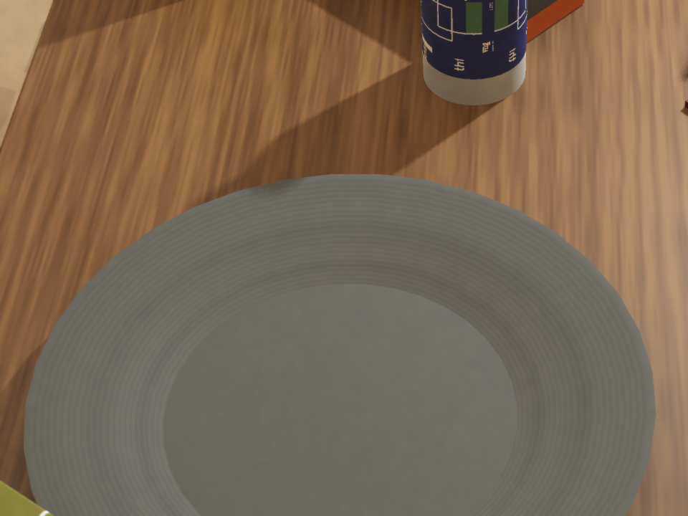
Along the camera's optical axis, how much farther is the surface at (259, 186) than the surface at (357, 509) (centimeters)? Answer: 9.7 cm
What's the camera's distance to the plate at (342, 365) (centimeters)? Answer: 61.3 cm
Given the surface at (621, 486) and the surface at (425, 259), return the one closer to the camera. Answer: the surface at (621, 486)
Give me the range from the camera to the surface at (94, 513). [centimeters] Answer: 55.9 cm
Report the depth value at the surface at (570, 297). [centimeters] Answer: 61.5 cm
Q: distance between the surface at (425, 259) and the surface at (312, 468) (centimeters)? Answer: 10.7 cm
How far from the camera would you say the surface at (312, 468) is (centimeters)? Answer: 58.0 cm
